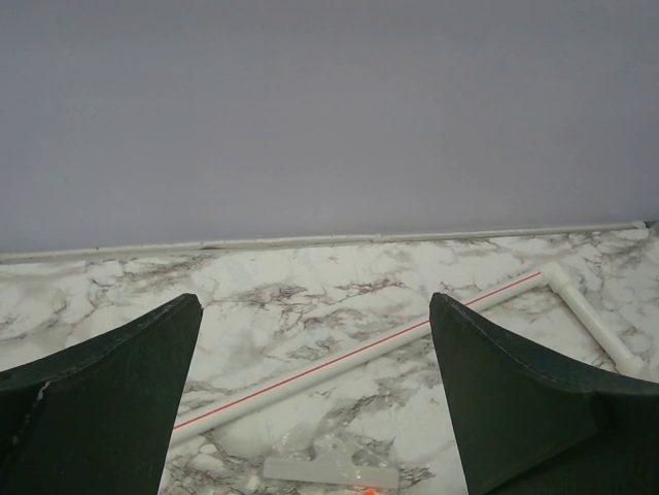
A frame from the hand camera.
1. Kindly provide the distance between the point at (10, 318) and the point at (289, 64). (in mm)
455 mm
2. Which is nearer to us in this shot, the point at (637, 456) or the point at (297, 404)?
the point at (637, 456)
3. Can you tell how far the point at (635, 387) is from the camera (mm)?
64 mm
4. The point at (289, 64) is how far from the camera (mm)?
387 mm
5. depth from camera for the point at (10, 318)
(in mm)
492 mm
6. Need to know if the point at (193, 101) is further from the camera than the point at (621, 385). True or false?
true
7. So how far is the point at (637, 456) from the point at (621, 385) (mm)?
16 mm
